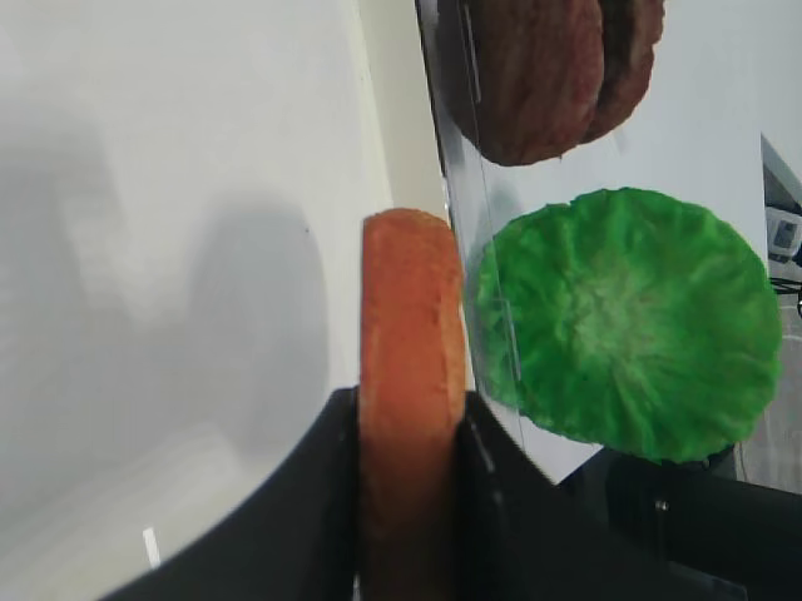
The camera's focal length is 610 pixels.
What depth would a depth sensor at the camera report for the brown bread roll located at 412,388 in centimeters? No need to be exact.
9 cm
